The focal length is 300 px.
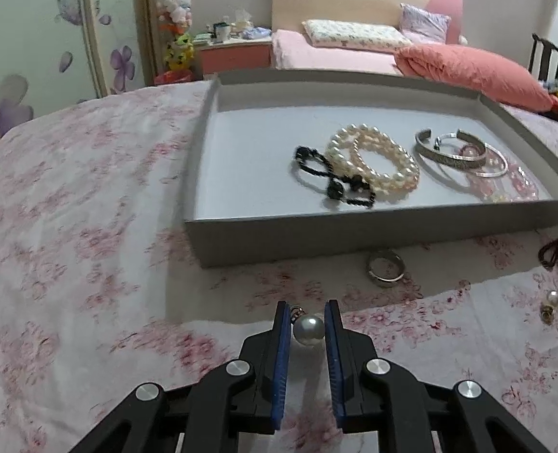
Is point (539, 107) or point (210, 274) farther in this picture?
point (539, 107)

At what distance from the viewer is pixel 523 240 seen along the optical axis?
0.540 ft

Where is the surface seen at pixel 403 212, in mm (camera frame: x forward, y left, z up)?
(135, -60, 7)

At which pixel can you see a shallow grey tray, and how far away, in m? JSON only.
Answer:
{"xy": [357, 231], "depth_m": 0.143}

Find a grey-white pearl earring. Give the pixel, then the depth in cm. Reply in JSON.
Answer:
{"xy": [309, 330], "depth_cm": 12.0}

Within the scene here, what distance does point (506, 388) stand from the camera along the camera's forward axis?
99mm

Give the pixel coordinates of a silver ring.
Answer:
[386,267]

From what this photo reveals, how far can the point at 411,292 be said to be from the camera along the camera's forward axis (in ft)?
0.47

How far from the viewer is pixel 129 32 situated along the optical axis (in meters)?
1.38

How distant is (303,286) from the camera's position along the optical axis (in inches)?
5.75

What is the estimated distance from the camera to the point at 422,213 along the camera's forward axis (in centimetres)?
13.8

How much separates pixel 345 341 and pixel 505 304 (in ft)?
0.39

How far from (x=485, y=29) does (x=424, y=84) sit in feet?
8.70

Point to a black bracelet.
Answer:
[333,178]

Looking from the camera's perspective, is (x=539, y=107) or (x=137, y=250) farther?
(x=539, y=107)

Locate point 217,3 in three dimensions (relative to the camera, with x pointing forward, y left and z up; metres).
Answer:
(1.616, 0.470, 1.552)

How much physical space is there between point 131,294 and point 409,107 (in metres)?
0.32

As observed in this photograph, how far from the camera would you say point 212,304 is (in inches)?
5.47

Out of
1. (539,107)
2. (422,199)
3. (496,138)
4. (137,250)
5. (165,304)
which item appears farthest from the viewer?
(539,107)

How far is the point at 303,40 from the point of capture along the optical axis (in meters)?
1.60

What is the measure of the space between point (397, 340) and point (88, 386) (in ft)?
0.49
